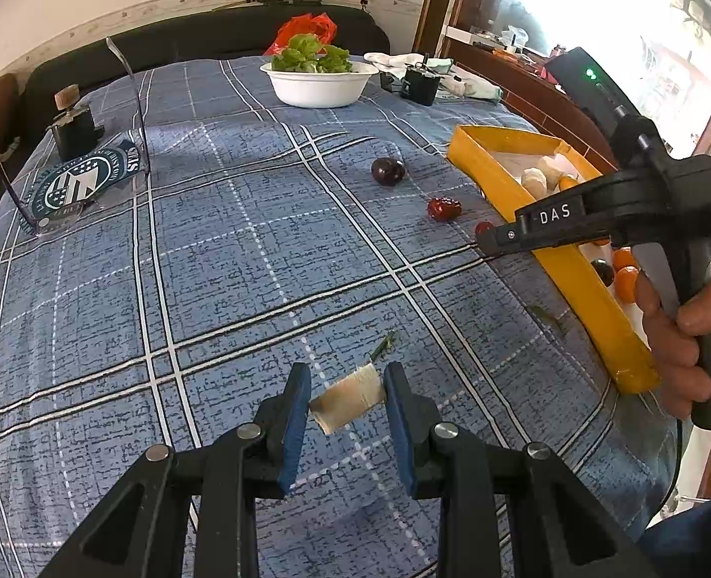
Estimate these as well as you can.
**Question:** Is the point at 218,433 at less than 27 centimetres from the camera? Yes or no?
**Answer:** Yes.

